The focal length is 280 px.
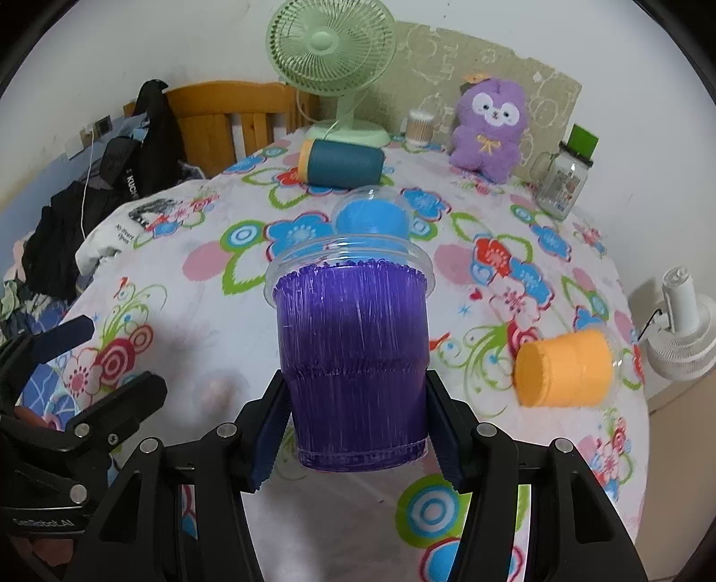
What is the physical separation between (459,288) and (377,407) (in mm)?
206

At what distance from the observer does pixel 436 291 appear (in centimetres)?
25.6

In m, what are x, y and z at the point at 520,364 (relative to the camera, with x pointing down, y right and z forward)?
(0.049, 0.136, 0.197)

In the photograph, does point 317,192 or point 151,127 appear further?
point 151,127

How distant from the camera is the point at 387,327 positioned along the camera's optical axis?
0.298ft

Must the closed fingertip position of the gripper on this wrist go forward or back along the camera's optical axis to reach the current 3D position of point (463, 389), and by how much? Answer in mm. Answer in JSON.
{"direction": "forward", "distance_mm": 69}

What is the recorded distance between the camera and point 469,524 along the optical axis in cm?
4.5

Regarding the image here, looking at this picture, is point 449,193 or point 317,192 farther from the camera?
point 449,193

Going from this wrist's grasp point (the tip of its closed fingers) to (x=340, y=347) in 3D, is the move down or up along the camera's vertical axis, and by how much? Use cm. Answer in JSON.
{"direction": "up", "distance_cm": 2.3}

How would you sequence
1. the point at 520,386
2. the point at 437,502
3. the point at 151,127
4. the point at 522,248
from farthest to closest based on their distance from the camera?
the point at 151,127 → the point at 522,248 → the point at 520,386 → the point at 437,502

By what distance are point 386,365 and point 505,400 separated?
0.164 meters

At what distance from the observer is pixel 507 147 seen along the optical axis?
0.386 metres

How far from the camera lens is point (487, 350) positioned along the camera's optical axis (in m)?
0.220

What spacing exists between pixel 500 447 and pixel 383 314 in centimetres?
5.7

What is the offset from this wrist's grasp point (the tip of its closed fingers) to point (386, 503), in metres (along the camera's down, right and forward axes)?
(0.091, 0.019, 0.015)

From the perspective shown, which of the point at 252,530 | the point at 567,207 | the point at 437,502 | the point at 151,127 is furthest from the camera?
the point at 151,127

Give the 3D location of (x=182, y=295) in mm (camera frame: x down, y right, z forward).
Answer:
(-11, -168, 229)

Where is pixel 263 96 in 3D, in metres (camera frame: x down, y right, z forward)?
(-0.533, -0.236, 0.519)

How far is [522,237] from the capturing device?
33.6cm

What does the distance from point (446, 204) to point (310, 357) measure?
1.127 ft

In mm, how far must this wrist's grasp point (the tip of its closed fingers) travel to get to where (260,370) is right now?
99

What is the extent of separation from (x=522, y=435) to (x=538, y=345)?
2.94 inches

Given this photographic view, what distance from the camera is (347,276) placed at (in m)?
0.093

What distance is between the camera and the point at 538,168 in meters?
0.453

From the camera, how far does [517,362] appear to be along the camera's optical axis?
0.201m

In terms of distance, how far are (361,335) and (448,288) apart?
194mm
